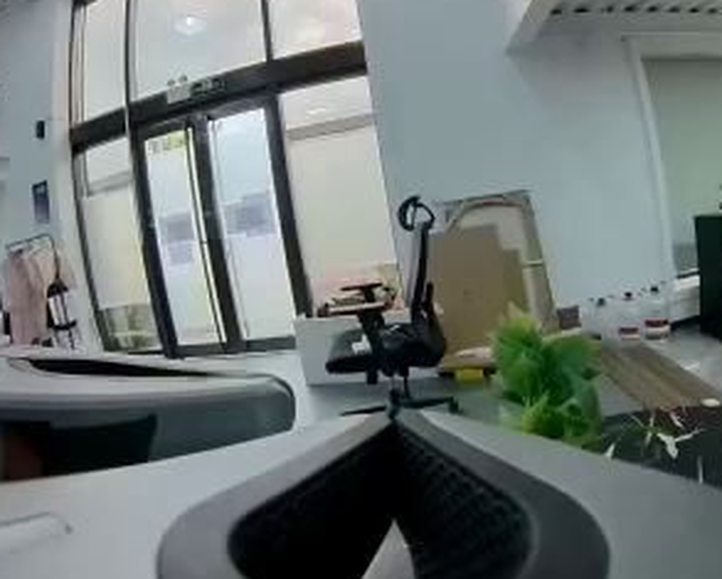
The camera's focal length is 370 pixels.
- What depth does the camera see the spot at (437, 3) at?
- About 8.1 feet.
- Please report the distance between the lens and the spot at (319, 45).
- About 9.6 feet.
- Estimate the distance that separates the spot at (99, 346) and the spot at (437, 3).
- About 16.0 feet.
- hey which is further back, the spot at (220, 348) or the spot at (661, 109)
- The spot at (220, 348).
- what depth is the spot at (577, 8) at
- About 7.2 feet.
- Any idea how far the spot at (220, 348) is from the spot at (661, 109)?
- About 15.6 feet.
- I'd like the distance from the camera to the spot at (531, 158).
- About 8.6 feet.
